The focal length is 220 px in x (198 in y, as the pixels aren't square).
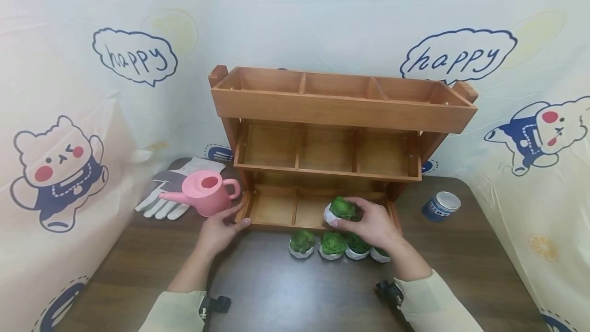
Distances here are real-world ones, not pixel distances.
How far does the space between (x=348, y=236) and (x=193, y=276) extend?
34.3cm

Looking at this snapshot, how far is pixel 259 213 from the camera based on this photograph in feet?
2.082

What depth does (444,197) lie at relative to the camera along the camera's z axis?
590mm

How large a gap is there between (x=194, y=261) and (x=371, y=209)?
1.242 ft

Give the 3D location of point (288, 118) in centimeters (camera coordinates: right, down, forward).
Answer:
(-2.4, -8.3, 34.9)

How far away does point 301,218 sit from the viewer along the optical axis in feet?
2.006

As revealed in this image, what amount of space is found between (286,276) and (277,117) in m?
0.410

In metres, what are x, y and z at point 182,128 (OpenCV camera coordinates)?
(-0.338, -0.115, 0.605)

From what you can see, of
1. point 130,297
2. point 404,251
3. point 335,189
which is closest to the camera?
point 404,251

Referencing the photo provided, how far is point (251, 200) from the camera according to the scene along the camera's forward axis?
61.5 centimetres

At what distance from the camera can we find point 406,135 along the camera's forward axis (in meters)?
0.531

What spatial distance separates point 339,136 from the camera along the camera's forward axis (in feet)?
1.711

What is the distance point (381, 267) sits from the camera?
532mm

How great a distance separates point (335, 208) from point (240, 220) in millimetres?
242

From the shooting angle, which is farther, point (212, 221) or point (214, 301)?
point (212, 221)

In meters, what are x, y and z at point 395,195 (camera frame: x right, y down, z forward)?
(0.254, 0.090, 0.596)

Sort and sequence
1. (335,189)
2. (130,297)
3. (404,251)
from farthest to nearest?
(335,189), (130,297), (404,251)

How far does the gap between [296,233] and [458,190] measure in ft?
1.918

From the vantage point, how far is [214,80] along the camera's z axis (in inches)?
13.41

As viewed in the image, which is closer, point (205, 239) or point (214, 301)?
point (214, 301)

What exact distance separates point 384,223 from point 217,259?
0.404m

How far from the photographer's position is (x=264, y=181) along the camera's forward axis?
2.240 ft

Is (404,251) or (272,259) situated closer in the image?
(404,251)
